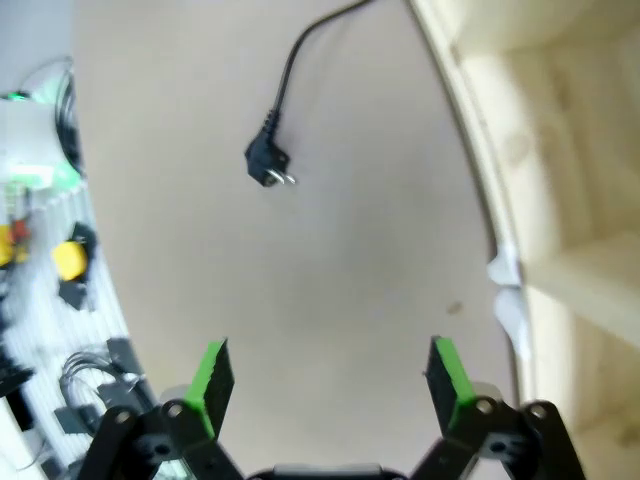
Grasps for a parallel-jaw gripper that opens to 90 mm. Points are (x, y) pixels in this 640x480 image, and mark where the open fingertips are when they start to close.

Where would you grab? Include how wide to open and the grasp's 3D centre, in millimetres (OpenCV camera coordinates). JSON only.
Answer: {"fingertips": [[240, 144], [290, 134]], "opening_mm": 49, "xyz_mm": [-52, -102, 329]}

